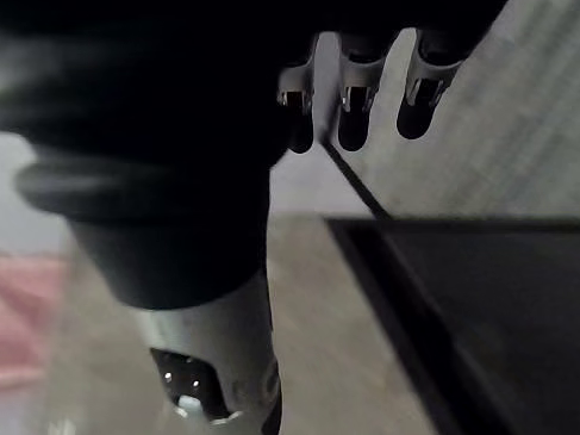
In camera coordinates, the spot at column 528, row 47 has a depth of 0.693 meters.
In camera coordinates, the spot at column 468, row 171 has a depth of 0.808 meters.
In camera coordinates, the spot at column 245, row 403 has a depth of 0.078 meters.
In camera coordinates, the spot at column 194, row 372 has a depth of 0.071 meters.
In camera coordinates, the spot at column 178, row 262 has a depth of 0.060 meters.
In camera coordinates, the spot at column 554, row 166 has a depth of 0.642 meters.
